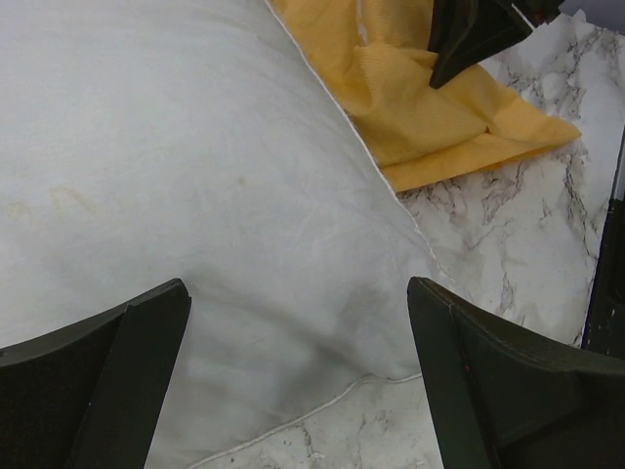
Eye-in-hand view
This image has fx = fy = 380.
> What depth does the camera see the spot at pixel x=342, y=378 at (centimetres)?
around 20.2 centimetres
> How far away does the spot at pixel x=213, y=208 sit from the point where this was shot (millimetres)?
around 156 millimetres
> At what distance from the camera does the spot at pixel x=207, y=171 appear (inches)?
around 6.2 inches
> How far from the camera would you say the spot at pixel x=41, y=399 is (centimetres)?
around 6.9 centimetres
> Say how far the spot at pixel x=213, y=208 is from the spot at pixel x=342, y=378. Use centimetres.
around 11.3 centimetres
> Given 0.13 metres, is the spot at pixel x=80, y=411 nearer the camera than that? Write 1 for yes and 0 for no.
1
